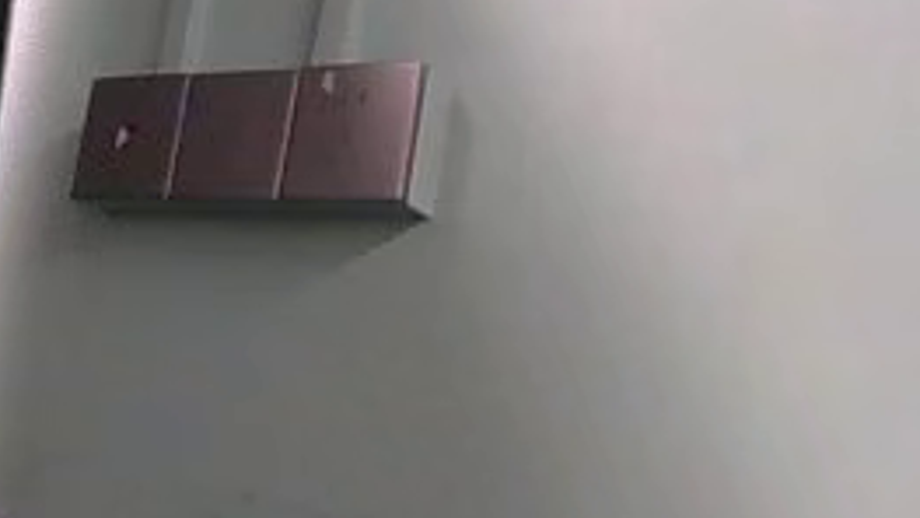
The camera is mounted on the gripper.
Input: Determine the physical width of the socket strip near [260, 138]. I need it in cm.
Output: Just about 9.2 centimetres.
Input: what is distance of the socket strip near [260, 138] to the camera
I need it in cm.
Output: I'd say 86.1 centimetres.
